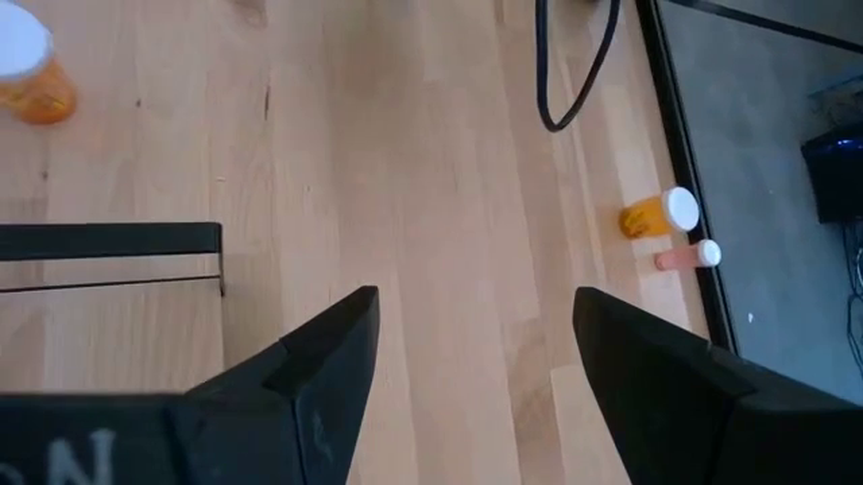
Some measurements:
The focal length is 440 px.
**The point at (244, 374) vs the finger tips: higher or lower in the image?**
lower

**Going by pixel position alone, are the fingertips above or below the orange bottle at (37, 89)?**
below

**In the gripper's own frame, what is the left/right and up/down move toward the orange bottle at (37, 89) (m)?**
left: 0.246 m / up: 0.050 m

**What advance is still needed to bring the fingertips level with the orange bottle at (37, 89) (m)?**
0.177 m

